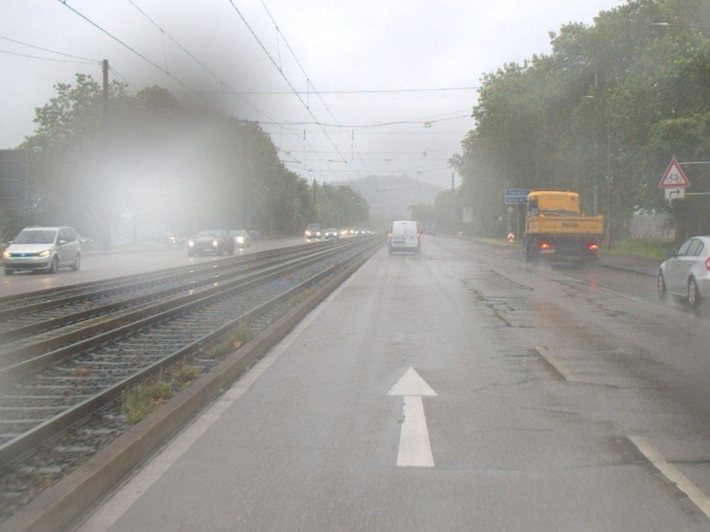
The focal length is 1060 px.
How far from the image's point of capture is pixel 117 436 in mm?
7936

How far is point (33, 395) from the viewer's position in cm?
1067

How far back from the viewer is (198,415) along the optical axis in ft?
28.5

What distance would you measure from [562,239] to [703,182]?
6.18m

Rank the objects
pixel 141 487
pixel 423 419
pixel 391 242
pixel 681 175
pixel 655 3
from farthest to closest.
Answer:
1. pixel 655 3
2. pixel 391 242
3. pixel 681 175
4. pixel 423 419
5. pixel 141 487

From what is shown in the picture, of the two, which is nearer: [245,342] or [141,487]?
[141,487]

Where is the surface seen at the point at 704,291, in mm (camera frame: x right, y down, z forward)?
(6854, 486, 20437)

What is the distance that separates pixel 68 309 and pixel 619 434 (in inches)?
649

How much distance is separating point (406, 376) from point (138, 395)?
9.37 feet

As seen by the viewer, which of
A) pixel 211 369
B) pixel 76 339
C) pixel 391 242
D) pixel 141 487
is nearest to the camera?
pixel 141 487

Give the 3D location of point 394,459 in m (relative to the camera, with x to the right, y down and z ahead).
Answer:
(0.26, 1.19, 6.92)

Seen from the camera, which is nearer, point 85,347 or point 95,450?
point 95,450

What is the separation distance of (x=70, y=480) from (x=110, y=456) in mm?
264

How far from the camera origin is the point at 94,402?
9266 mm

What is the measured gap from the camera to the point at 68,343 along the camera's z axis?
15.0m

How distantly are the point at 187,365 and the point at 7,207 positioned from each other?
53.2 meters

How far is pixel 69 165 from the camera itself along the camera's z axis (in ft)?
260

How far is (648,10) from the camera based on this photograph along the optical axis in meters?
63.7

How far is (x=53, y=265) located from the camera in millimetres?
39113

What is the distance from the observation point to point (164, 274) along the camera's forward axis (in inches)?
1403

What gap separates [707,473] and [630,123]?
5092cm

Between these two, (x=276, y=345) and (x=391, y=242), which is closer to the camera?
(x=276, y=345)

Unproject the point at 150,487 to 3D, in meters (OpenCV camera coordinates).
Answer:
(-1.20, 1.24, 6.40)
